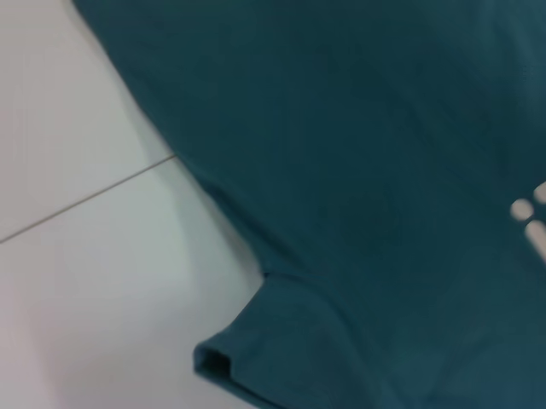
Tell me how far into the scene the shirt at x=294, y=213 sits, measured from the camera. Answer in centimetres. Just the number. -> 34.2
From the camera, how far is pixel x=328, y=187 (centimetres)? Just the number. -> 35.1
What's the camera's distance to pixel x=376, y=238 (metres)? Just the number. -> 0.336
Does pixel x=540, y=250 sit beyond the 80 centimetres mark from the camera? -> no
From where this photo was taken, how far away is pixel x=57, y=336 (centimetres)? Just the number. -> 31.4
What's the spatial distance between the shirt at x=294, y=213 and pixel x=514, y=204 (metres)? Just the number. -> 0.145
